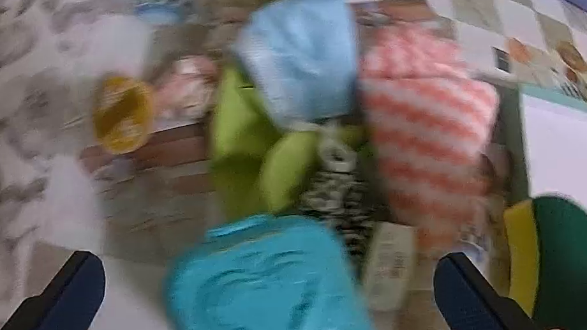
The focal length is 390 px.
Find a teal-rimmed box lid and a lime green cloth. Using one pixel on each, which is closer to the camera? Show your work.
Teal-rimmed box lid: at (266, 305), depth ≈ 15.0 cm
Lime green cloth: at (241, 132), depth ≈ 24.7 cm
Compare the depths: 15.0 < 24.7
Answer: teal-rimmed box lid
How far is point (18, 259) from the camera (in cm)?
21.8
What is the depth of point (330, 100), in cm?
24.1
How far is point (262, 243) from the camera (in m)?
0.161
